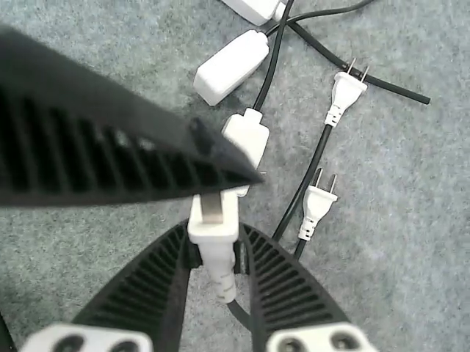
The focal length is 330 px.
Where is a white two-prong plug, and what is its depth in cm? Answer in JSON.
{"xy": [214, 221], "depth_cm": 10.5}
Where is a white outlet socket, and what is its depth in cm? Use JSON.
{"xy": [246, 138], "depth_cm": 21.1}
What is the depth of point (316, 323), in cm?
8.0
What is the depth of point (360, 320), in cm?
25.5
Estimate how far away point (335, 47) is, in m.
0.252
